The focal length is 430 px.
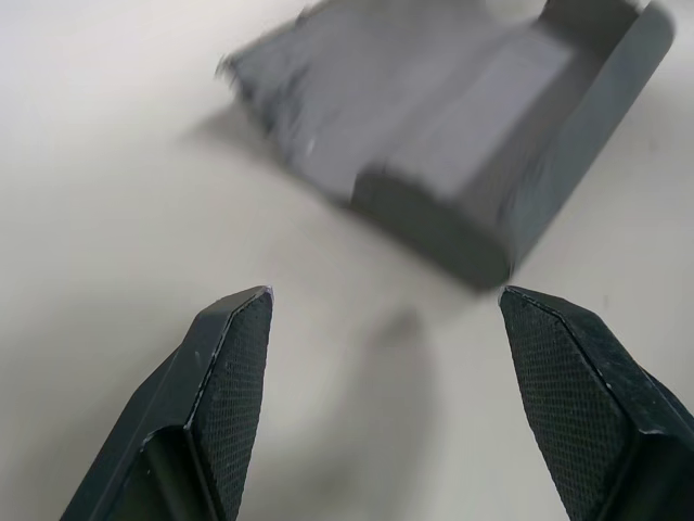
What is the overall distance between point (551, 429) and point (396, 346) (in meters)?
0.048

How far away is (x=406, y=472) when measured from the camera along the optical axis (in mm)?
101

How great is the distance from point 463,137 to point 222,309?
127mm

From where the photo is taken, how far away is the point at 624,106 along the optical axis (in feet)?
0.529

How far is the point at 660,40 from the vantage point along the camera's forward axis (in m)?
0.176

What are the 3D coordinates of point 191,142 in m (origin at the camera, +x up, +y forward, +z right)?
(0.043, 0.156, -0.057)

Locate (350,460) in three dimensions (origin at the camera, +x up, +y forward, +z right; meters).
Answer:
(-0.047, 0.101, 0.001)

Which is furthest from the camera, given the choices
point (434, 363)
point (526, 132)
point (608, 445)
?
point (526, 132)

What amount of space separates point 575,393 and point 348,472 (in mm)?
55

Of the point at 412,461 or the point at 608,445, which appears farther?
the point at 412,461

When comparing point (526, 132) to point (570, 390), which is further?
point (526, 132)

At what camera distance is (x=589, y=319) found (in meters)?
0.075

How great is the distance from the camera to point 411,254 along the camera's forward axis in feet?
0.444

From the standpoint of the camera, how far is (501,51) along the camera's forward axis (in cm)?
20.1

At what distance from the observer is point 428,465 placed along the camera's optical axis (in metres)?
0.101

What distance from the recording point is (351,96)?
0.577 ft

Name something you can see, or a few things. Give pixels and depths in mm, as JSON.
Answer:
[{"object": "case", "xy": [455, 142], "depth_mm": 165}]

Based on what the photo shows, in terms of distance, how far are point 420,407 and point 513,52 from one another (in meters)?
0.175
